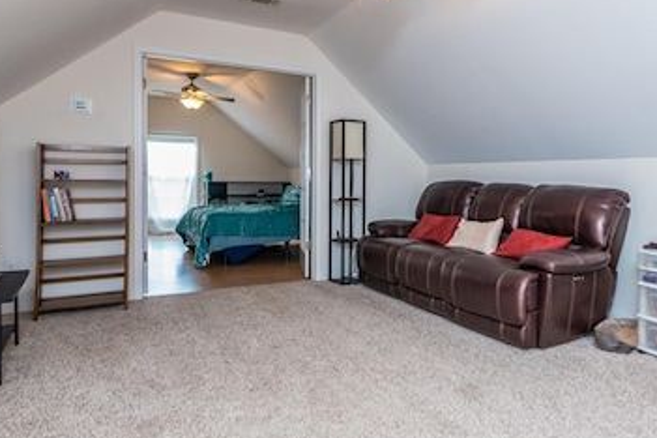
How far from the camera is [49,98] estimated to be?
14.3 feet

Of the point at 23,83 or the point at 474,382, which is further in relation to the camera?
the point at 23,83

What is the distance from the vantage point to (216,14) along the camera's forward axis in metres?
4.60

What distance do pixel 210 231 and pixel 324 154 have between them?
5.80 ft

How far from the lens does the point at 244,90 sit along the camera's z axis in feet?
25.5

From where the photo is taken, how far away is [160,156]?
372 inches

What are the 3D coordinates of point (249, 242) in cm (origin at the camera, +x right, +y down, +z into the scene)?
(-89, 27, 631)

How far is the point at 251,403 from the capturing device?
2.48m

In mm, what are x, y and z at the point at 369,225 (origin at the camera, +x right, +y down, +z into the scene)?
(433, 59, 5012)

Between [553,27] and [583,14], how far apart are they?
0.78 feet

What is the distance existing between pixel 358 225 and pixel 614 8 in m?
3.40

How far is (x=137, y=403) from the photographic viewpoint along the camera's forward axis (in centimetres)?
253

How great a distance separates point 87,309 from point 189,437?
8.19ft

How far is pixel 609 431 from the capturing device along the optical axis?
6.69 ft

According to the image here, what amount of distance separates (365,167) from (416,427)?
11.5 ft

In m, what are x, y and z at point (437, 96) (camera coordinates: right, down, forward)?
(0.98, -1.08, 4.40)

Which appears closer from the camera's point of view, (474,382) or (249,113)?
(474,382)

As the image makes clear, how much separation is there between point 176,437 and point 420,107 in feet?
11.6

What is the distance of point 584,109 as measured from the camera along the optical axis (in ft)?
10.8

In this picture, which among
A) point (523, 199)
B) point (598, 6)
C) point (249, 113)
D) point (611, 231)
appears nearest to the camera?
point (598, 6)

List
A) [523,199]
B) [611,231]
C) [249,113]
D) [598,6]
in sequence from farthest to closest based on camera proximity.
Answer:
[249,113], [523,199], [611,231], [598,6]

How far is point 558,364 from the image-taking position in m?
2.81

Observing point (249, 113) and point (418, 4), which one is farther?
point (249, 113)
